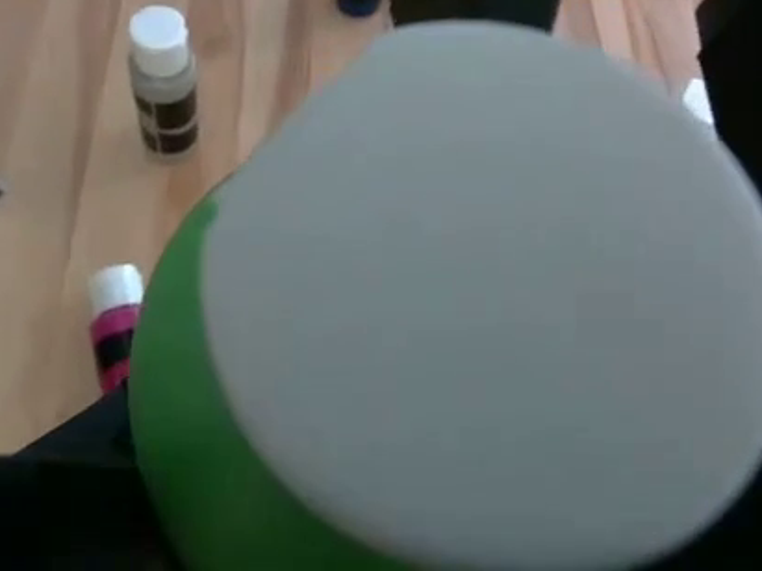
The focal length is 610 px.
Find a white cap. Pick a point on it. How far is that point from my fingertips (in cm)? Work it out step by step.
Where the fingertips would meet: pixel (363, 334), depth ~ 10.9 cm
White cap: pixel (156, 23), depth ~ 29.3 cm
Forward = object depth - fingertip depth = 29.3 - 10.9 = 18.4 cm
Right of the fingertips ~ -8.2 cm
Down from the fingertips ~ -12.0 cm
Straight-line distance = sqrt(forward**2 + right**2 + down**2) = sqrt(18.4**2 + (-8.2)**2 + (-12.0)**2) = 23.4 cm
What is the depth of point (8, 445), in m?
0.29
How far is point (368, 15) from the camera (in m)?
0.44
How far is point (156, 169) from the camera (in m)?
0.36
